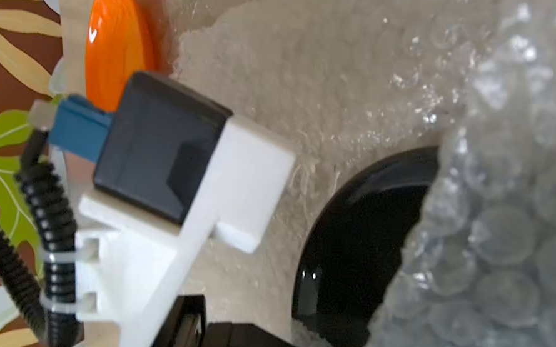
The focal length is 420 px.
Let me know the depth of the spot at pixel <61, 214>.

about 12.0 centimetres

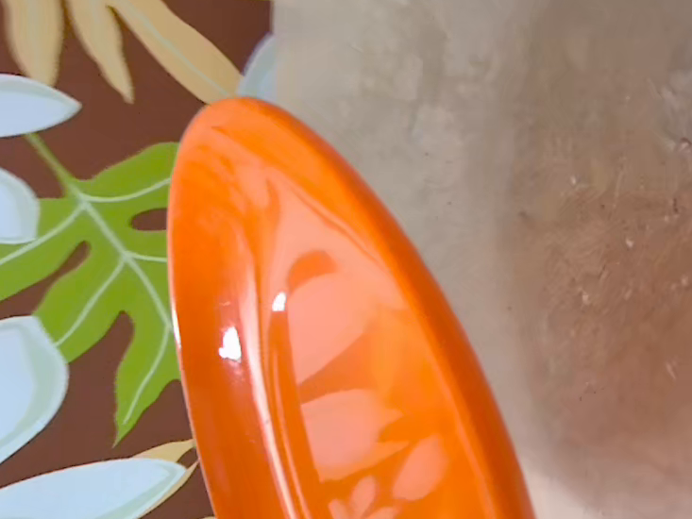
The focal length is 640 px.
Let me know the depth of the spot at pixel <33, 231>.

about 47.4 centimetres

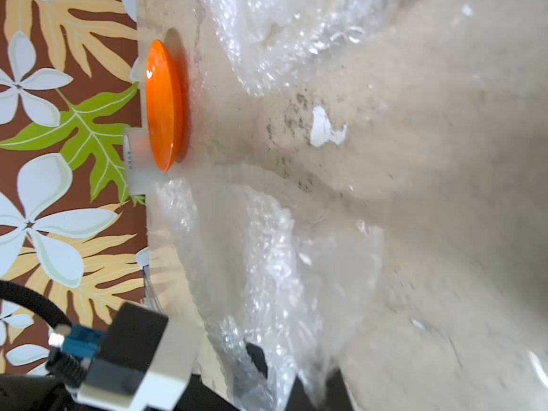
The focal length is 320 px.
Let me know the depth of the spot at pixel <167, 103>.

about 42.1 centimetres

